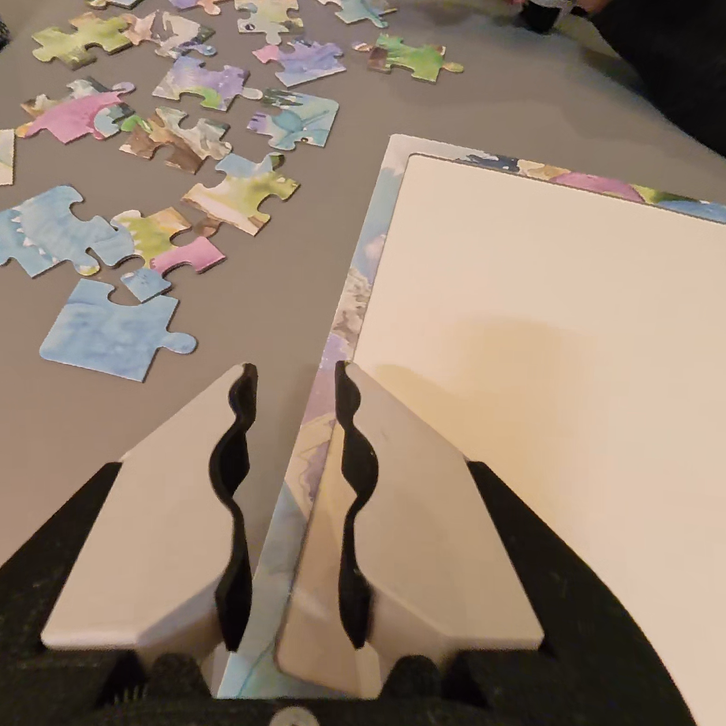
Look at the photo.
the surface at column 446, row 580 distance from lens	2.8 in
the surface at column 135, row 605 / the surface at column 718, row 305 distance	11.3 in
nearer to lens (the surface at column 599, row 526 / the surface at column 718, row 305)	the surface at column 599, row 526
